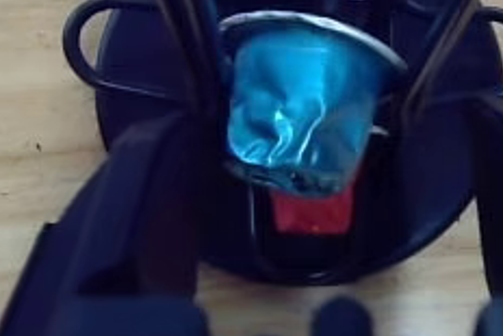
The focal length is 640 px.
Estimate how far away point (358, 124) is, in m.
0.111
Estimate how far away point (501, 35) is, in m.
0.189
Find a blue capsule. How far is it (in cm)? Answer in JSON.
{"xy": [311, 107], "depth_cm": 10.8}
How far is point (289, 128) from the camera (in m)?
0.108
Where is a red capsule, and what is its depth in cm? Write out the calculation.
Pixel: (315, 215)
Edges: (275, 218), (352, 206)
Size in pixels = sqrt((352 - 275)**2 + (218 - 206)**2) = 78 px
True size ~ 1.7 cm
Distance = focal length * true size / size in pixels = 640 * 1.7 / 78 = 13.9 cm
